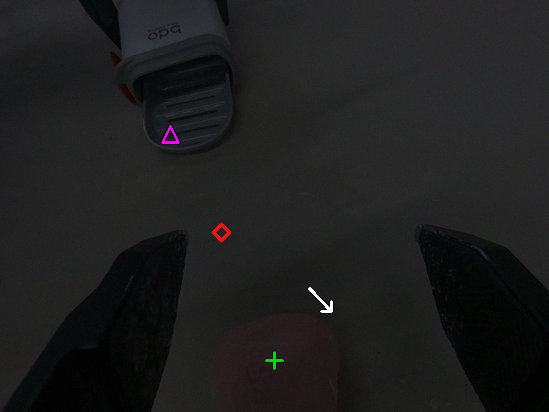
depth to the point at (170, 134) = 7.9 inches
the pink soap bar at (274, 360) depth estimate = 4.2 inches
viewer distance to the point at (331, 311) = 5.3 inches
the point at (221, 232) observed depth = 6.4 inches
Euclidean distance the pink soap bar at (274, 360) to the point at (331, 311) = 1.5 inches
